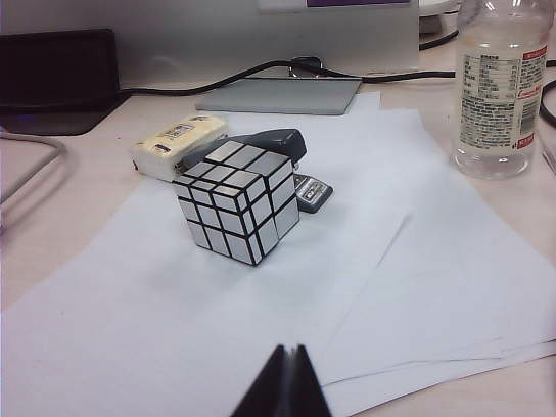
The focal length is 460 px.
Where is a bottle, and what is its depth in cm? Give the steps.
Position in the image: (501, 60)
Endpoints: (458, 50), (545, 53)
Span in pixels = sqrt((545 - 458)^2 + (53 - 50)^2) = 87 px
Physical span ≈ 5.9 cm
Distance from the camera = focal length * physical span / span in pixels = 460 * 5.9 / 87 = 31.2 cm
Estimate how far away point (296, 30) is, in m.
0.576
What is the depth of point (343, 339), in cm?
26.0
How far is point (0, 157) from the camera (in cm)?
49.4
